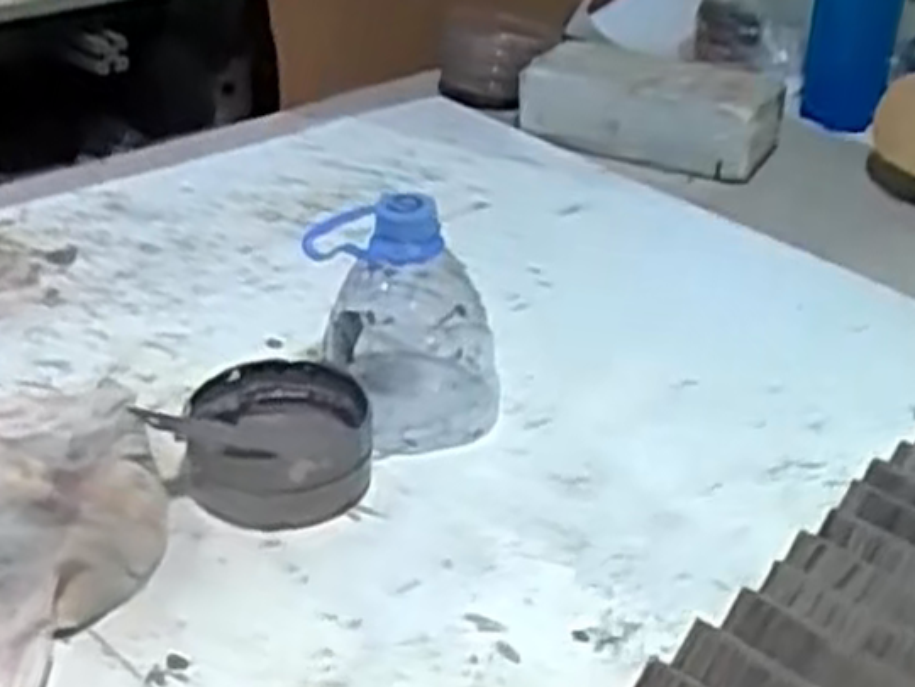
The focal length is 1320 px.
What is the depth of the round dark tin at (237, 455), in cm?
66.8
